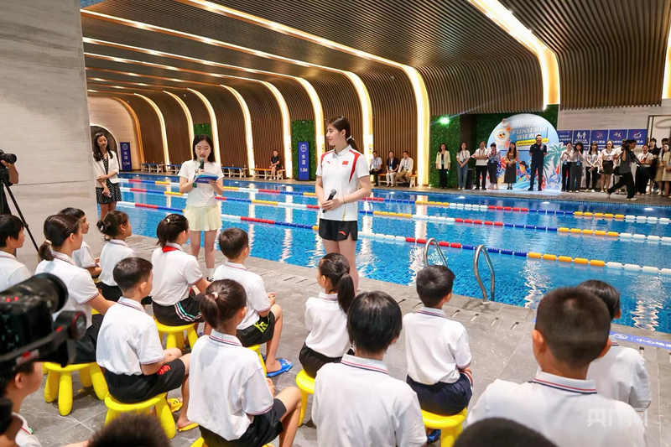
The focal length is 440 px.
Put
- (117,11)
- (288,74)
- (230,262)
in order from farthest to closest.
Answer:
1. (288,74)
2. (117,11)
3. (230,262)

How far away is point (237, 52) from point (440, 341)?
44.2 feet

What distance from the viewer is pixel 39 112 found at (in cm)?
529

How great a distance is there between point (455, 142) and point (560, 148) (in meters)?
3.72

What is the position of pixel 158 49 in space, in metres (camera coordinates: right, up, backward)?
(-5.37, 5.31, -13.47)

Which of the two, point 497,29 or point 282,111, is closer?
point 497,29

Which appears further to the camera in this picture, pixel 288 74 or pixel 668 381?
pixel 288 74

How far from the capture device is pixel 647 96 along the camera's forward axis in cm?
1370

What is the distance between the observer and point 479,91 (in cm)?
1636

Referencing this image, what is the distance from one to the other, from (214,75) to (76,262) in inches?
653

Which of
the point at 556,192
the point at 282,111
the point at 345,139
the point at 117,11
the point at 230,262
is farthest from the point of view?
the point at 282,111

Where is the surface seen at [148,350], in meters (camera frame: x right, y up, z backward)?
(-1.02, -0.69, -2.42)

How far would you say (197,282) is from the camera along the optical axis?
3.57 metres

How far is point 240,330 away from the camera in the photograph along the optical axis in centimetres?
310

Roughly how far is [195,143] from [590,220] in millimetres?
9654

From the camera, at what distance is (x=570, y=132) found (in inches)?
607

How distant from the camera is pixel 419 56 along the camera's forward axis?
549 inches

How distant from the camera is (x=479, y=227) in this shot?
33.6 feet

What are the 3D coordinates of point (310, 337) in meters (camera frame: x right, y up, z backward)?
(-0.15, -0.71, -2.77)

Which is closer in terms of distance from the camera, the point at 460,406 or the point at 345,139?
the point at 460,406

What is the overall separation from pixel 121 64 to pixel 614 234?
1665cm

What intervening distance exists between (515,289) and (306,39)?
8.93 m

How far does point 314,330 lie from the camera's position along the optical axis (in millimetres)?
2746
